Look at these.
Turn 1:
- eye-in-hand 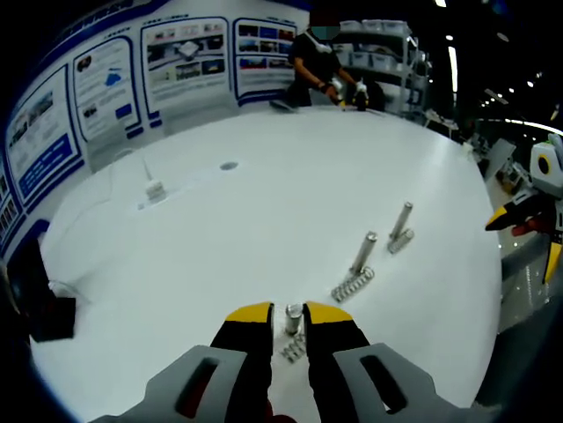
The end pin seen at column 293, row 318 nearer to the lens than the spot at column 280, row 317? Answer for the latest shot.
yep

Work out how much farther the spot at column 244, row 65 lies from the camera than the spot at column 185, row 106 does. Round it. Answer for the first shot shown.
91 cm

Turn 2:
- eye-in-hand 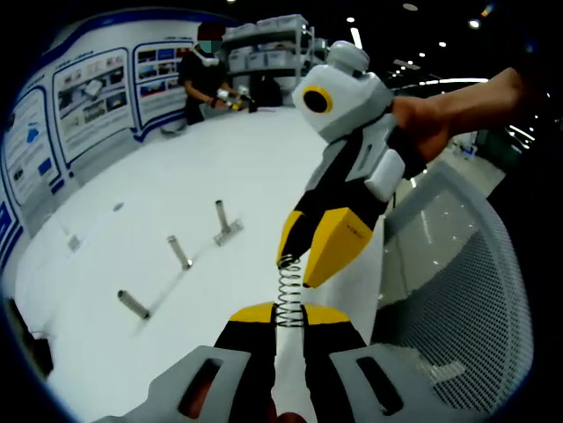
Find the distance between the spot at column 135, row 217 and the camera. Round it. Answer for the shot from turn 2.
32 cm

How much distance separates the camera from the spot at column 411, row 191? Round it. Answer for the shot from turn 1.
33 cm

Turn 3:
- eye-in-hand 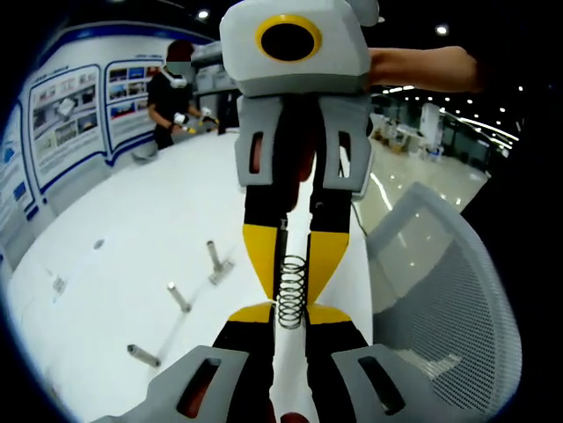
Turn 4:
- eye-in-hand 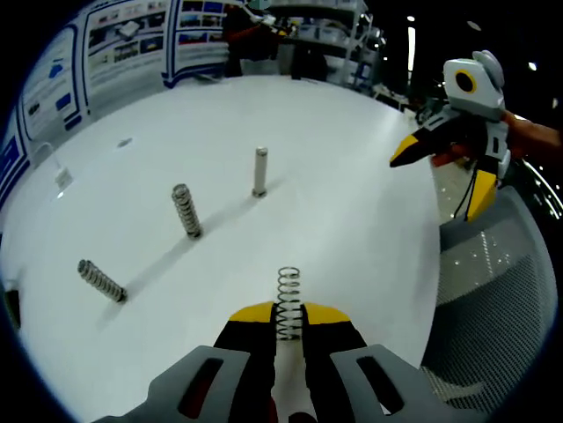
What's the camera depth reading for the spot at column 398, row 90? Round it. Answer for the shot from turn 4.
406 cm

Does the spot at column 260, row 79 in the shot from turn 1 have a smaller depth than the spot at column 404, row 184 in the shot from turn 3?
yep

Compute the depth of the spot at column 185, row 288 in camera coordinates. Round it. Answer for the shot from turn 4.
13 cm

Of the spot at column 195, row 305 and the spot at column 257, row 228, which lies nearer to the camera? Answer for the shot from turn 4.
the spot at column 195, row 305

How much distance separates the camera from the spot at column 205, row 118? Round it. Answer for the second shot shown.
125 cm

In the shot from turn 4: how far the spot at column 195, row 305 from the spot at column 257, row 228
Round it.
9 cm

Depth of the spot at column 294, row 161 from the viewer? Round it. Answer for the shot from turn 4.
28 cm

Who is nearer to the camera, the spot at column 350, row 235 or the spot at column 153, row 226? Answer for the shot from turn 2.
the spot at column 350, row 235

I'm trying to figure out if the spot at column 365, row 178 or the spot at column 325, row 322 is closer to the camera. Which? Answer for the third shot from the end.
the spot at column 325, row 322

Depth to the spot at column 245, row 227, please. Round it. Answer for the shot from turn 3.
10 cm

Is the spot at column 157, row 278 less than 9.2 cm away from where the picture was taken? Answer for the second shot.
nope

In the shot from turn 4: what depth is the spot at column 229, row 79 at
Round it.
87 cm

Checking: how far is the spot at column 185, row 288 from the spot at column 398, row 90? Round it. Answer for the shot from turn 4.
668 cm

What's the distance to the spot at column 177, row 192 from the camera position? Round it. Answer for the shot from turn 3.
50 cm

